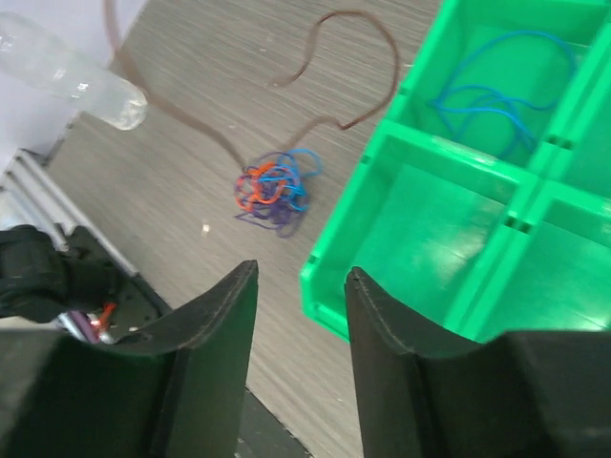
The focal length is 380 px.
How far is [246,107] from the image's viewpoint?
449 millimetres

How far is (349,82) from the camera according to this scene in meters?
0.402

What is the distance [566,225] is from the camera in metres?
0.285

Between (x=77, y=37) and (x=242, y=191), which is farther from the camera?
(x=77, y=37)

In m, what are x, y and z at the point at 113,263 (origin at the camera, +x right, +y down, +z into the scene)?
(-0.250, 0.045, 0.479)

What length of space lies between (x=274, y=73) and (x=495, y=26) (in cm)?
23.6

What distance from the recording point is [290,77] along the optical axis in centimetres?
43.2

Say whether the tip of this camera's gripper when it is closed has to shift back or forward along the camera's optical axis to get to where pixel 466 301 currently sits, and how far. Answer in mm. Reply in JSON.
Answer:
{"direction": "forward", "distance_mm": 101}

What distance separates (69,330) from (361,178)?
1.491 feet

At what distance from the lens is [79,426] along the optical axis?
0.038 metres

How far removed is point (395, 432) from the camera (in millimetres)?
70

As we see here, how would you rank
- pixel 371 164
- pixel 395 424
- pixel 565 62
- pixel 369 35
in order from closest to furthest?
pixel 395 424, pixel 371 164, pixel 565 62, pixel 369 35

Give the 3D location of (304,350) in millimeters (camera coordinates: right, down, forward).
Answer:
(-3, 121, 370)

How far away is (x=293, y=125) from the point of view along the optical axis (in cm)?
42.0

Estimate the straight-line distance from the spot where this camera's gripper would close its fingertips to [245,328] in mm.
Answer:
40

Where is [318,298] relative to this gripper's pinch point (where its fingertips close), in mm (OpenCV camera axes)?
(13, 43, 180)

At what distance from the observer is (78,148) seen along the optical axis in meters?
0.557

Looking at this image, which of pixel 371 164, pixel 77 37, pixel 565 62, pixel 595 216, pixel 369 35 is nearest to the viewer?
pixel 595 216

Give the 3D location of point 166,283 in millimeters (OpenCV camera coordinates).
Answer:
(-169, 67, 449)

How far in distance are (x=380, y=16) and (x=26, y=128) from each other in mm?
568

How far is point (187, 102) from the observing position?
48.7 centimetres

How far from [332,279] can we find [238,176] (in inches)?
6.99

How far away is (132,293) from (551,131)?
456mm

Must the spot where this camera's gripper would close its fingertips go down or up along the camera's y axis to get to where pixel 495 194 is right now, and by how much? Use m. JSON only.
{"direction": "up", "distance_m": 0.046}

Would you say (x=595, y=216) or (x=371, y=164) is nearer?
(x=595, y=216)

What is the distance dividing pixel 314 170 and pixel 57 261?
286 mm

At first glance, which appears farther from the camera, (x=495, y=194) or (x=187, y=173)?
(x=187, y=173)
